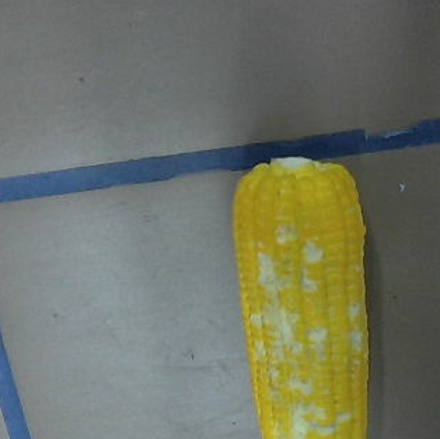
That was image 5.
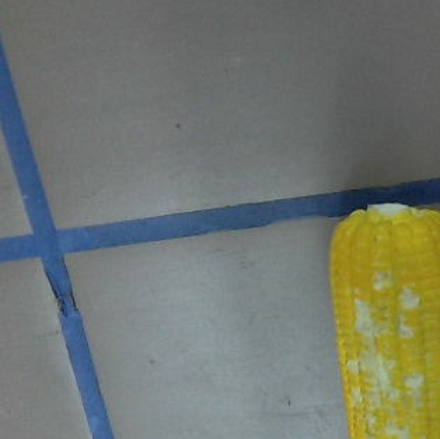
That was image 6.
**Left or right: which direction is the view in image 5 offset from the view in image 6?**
right

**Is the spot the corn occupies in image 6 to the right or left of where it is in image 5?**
right

